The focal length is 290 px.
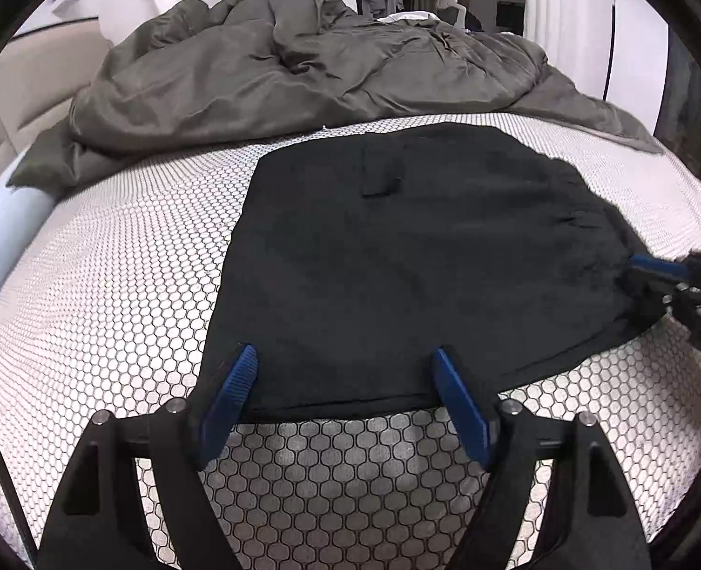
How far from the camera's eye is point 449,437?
0.112 metres

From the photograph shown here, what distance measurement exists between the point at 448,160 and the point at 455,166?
11mm

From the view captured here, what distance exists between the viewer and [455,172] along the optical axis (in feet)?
0.684

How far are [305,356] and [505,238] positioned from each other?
0.141m

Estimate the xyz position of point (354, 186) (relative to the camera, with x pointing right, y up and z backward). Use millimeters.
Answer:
(3, 73, -207)

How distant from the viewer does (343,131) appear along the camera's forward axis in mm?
348

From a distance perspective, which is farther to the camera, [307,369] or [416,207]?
[416,207]

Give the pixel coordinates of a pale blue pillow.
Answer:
[8, 231]

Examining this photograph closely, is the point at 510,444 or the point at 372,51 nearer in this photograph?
the point at 510,444

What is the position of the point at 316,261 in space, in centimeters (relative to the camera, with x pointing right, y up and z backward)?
(-2.0, 1.4, -16.8)

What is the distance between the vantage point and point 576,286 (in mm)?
138

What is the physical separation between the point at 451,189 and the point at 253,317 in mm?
161

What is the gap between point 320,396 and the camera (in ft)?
0.390

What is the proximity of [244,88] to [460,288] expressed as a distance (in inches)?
15.14

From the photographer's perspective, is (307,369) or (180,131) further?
(180,131)

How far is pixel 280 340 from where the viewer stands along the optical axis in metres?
0.136

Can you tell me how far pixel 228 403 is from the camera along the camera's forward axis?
83mm

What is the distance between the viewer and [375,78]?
369 millimetres

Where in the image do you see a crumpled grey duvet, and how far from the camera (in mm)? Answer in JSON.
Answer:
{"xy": [315, 68], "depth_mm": 342}
